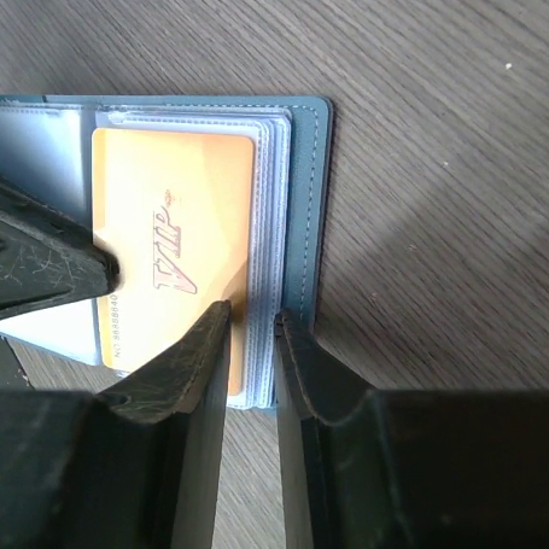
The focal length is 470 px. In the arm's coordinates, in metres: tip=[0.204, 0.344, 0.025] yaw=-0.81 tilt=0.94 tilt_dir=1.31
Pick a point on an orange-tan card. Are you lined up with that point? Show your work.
Orange-tan card: at (173, 192)
Where the gripper would land if lowered vertically: (249, 315)
Gap right in the image ≈ -0.021 m
Gap up in the image ≈ 0.038 m
Image right, in the arm's axes = (cos(yaw), sin(yaw)) = (cos(-0.81), sin(-0.81)) = (0.689, -0.724)
Image up, in the arm's axes = (-sin(yaw), cos(yaw)) = (0.724, 0.689)
Move = gap right × image right + gap up × image up = -0.021 × (0.689, -0.724) + 0.038 × (0.724, 0.689) = (0.013, 0.041) m
New position = tip + move = (0.204, 0.344) + (0.013, 0.041) = (0.217, 0.385) m
Distance to move = √(0.013² + 0.041²) = 0.043 m
Lined up (within 0.02 m)? 0.043 ≥ 0.02, so no
